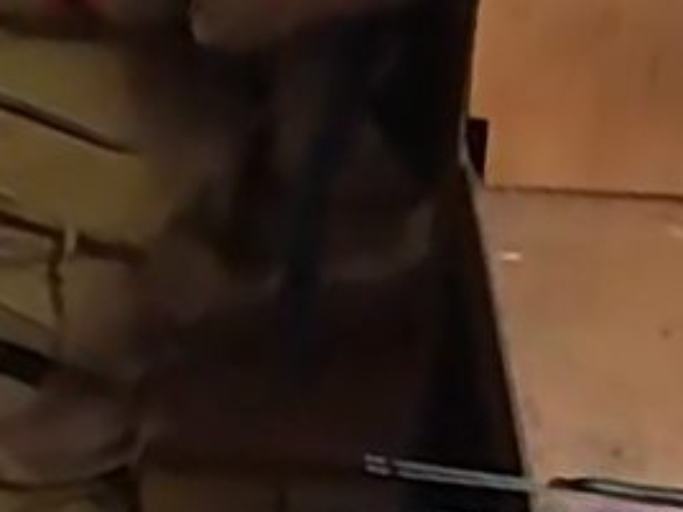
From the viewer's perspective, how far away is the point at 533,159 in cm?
71.7

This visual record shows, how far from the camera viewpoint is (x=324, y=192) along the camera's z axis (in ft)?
3.87

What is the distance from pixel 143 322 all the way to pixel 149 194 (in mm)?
137

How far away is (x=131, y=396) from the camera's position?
4.114 ft

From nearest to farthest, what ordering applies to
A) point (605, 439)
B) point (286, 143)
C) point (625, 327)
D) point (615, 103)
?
point (605, 439), point (625, 327), point (615, 103), point (286, 143)

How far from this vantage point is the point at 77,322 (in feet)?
4.04

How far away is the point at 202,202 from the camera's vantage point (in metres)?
1.12

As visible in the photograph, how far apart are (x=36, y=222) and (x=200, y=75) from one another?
20.8 cm

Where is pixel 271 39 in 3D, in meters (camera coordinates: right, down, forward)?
(-0.046, -0.142, 0.997)

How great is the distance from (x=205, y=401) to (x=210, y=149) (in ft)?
0.82

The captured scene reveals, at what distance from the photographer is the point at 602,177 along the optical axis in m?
0.71

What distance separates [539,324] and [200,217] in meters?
0.55

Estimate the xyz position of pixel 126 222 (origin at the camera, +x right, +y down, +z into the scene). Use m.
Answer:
(-0.160, -0.024, 1.129)

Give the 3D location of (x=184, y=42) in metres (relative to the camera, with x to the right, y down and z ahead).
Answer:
(-0.108, -0.148, 1.048)

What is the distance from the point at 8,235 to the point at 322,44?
380 millimetres

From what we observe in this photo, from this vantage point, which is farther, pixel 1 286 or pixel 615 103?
pixel 1 286

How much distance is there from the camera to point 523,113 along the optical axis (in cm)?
70.7

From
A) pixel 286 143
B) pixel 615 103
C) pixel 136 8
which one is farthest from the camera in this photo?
pixel 286 143

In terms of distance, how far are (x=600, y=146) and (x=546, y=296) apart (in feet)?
0.34

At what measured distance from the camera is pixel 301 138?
1.15 meters

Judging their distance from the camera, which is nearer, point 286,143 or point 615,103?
point 615,103

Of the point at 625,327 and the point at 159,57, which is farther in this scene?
the point at 159,57

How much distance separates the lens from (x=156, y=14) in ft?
3.45
